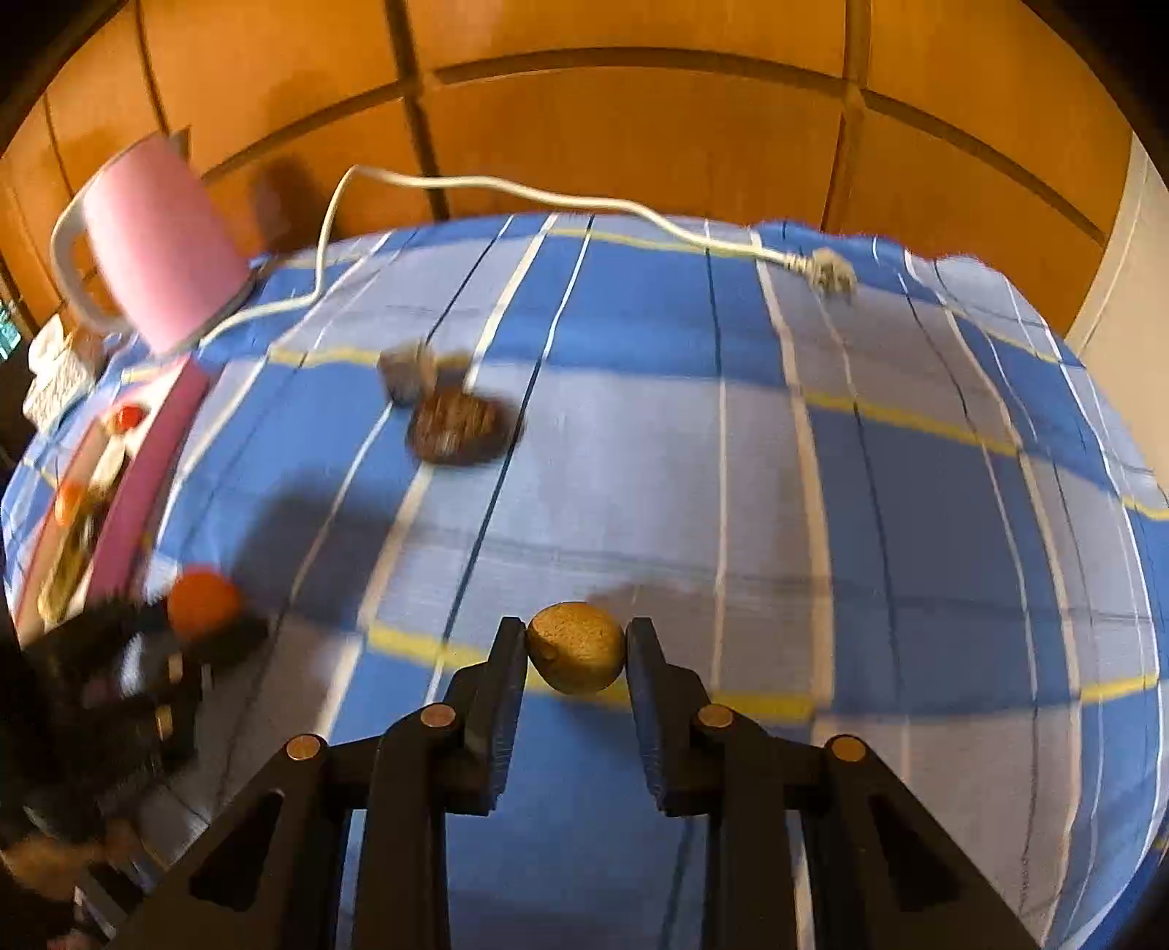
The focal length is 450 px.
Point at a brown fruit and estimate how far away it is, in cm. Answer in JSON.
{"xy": [576, 647], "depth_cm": 10.8}
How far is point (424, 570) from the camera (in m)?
0.170
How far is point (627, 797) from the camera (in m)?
0.120
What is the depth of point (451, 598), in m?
0.162
